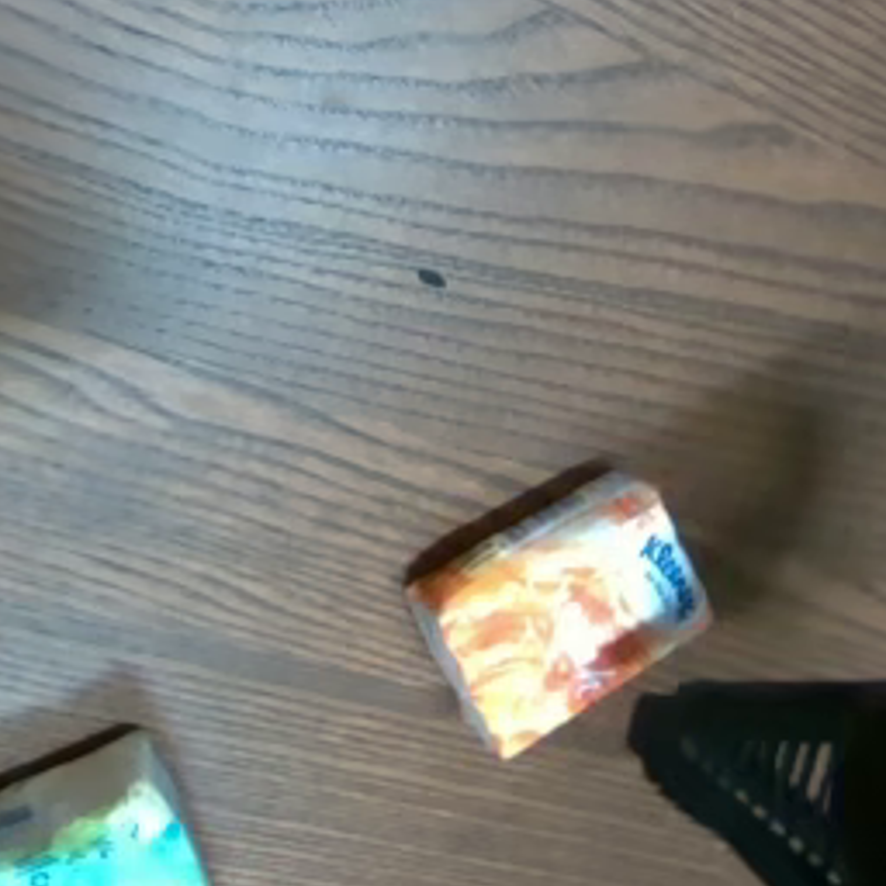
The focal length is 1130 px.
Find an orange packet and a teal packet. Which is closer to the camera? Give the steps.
Orange packet: pixel (562, 603), depth ≈ 31.2 cm
Teal packet: pixel (77, 839), depth ≈ 27.9 cm
Comparison: 27.9 < 31.2
Answer: teal packet
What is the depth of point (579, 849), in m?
0.365
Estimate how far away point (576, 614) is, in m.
0.313
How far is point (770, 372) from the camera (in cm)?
34.3
